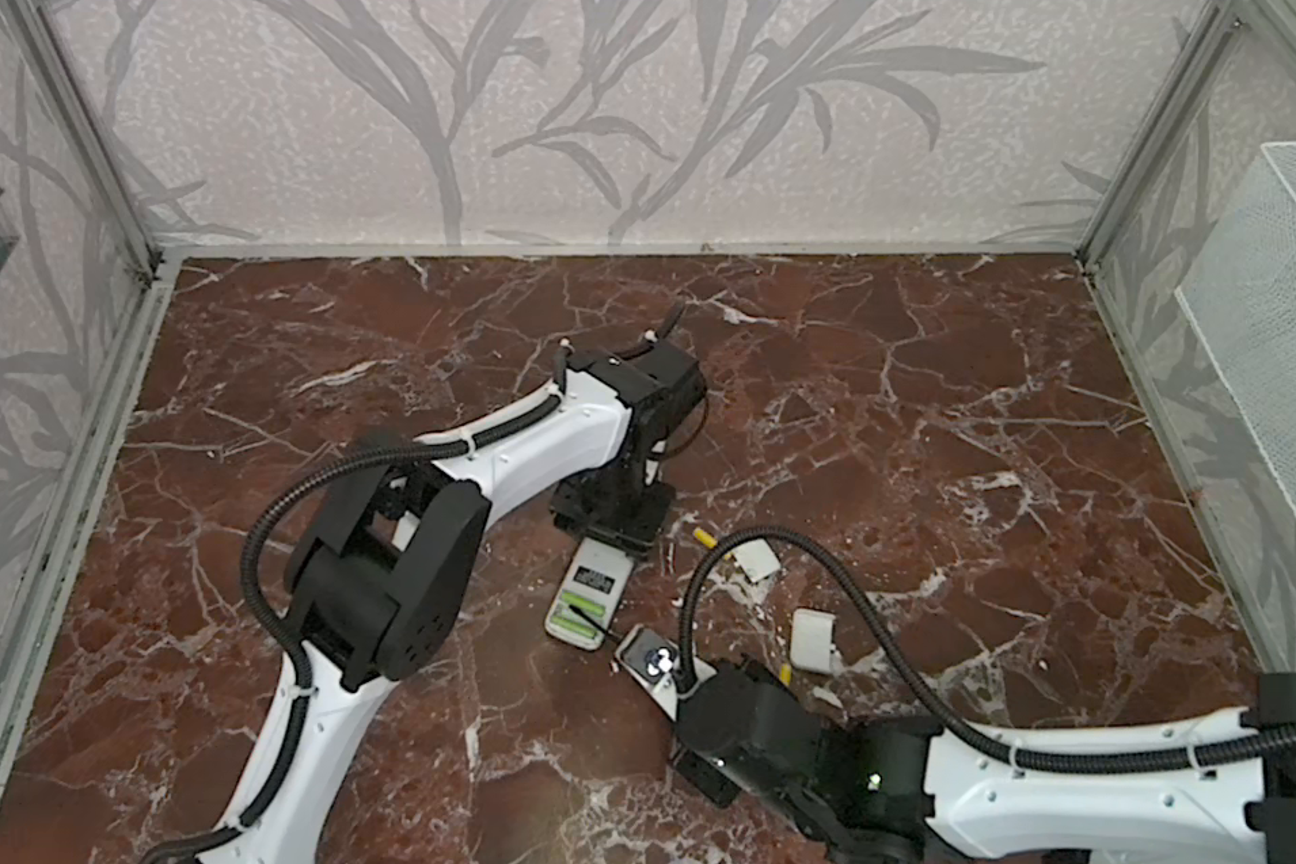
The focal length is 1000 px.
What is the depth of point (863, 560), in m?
0.98
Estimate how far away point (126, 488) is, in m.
1.04
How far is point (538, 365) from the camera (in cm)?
114.2
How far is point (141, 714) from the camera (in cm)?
88.5
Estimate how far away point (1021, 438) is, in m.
1.07
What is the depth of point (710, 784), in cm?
74.5
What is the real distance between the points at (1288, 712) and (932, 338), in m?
0.73
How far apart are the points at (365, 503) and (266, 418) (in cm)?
54.5
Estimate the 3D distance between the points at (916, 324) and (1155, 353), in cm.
28.9
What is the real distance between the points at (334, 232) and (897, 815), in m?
0.95
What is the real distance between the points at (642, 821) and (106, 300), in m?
0.87
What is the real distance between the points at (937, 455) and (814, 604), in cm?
23.4
